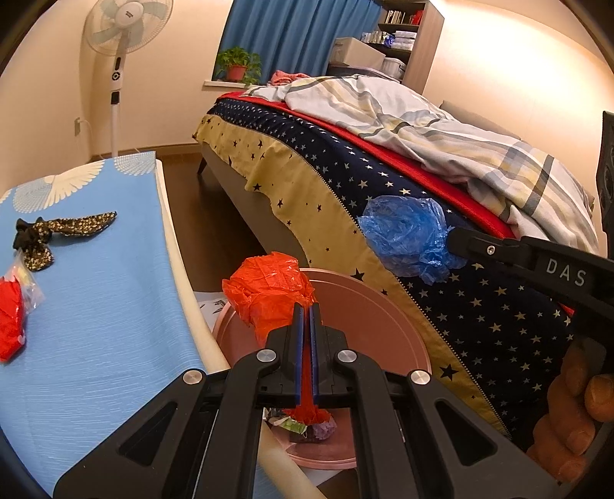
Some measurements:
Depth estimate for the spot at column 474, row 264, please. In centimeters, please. Around 20.3cm.
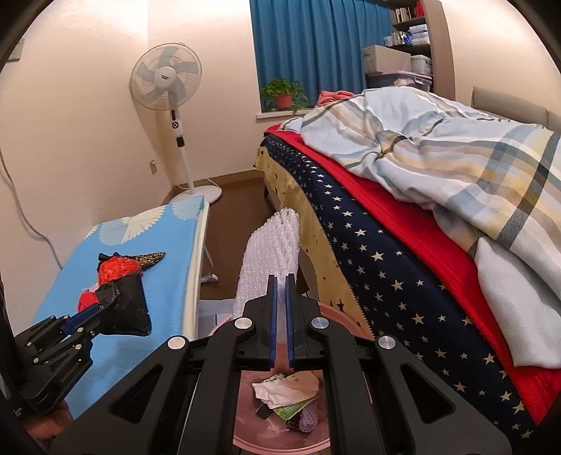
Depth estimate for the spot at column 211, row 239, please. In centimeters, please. Around 102.6cm.
